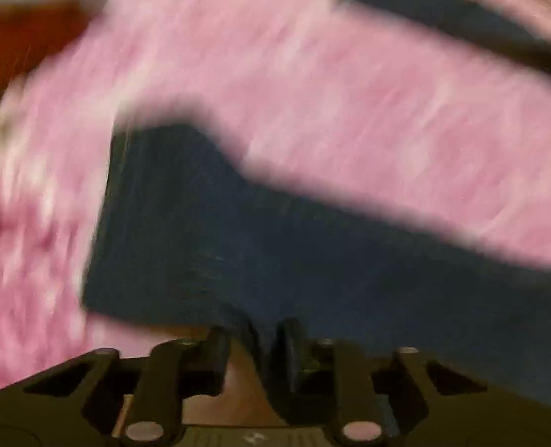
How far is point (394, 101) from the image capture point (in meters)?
0.32

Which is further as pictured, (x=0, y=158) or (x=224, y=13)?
(x=224, y=13)

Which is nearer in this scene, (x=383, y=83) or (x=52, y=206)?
(x=52, y=206)

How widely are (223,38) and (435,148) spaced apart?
0.725 ft

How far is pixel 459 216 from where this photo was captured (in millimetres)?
279

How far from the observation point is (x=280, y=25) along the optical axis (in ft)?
1.11

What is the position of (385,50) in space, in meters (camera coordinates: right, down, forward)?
(0.116, -0.181, 0.346)

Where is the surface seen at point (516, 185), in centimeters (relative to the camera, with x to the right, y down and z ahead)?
(23.5, -3.9, 30.4)

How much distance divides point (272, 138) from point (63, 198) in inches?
6.46

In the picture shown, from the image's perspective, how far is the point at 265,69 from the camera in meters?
0.31

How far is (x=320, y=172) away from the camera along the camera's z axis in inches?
10.75

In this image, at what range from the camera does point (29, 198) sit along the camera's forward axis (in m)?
0.23

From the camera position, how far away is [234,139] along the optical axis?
275mm

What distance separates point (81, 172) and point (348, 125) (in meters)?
0.21

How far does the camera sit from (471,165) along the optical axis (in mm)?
303

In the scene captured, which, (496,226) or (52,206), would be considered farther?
(496,226)

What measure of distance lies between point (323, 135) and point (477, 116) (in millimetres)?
180

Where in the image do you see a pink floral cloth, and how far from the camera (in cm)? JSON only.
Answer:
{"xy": [311, 82], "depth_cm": 31.0}
